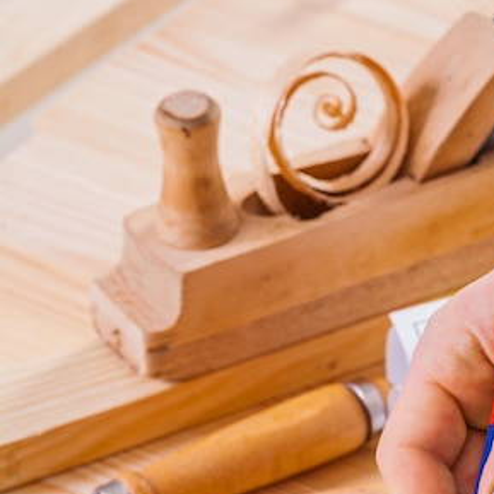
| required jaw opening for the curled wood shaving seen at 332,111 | 6.5 centimetres |
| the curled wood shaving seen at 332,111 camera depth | 92.1 centimetres |
